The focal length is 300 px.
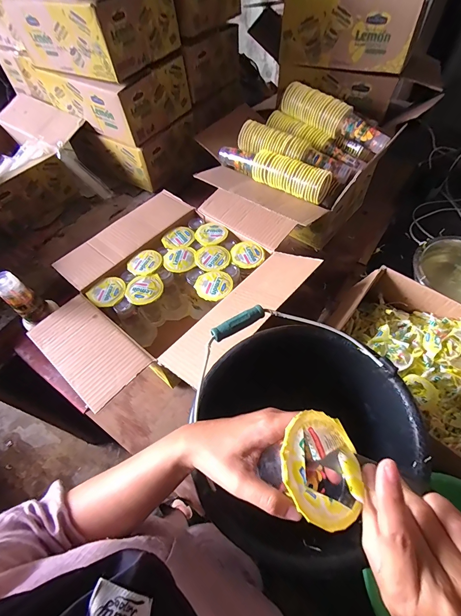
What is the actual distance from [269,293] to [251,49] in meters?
2.01

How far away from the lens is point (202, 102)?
3.145ft

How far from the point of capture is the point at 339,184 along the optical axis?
2.454 ft

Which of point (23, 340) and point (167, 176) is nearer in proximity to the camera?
point (23, 340)

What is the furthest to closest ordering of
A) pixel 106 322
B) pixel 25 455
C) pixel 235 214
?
1. pixel 25 455
2. pixel 235 214
3. pixel 106 322

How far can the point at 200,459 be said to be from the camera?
254 mm

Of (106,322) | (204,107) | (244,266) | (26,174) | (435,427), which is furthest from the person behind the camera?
(204,107)

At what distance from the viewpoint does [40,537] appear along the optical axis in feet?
0.88

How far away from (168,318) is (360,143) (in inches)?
24.06

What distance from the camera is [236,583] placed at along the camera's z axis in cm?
31.0

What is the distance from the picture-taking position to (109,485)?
0.29 metres

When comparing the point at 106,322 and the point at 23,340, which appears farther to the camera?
the point at 23,340

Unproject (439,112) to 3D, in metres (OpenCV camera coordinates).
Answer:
(0.947, -0.888, 1.379)

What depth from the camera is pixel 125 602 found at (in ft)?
0.56

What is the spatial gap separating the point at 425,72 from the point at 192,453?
1245 millimetres

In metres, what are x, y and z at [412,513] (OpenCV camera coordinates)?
(0.111, 0.125, 0.186)

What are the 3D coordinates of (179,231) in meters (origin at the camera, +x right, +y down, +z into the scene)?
(-0.121, -0.181, 0.716)

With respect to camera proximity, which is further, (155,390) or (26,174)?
(26,174)

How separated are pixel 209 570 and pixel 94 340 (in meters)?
0.39

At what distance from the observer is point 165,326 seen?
70.8cm

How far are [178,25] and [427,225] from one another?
0.85m

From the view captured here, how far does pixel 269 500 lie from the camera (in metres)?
0.22

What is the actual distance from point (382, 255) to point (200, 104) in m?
0.72
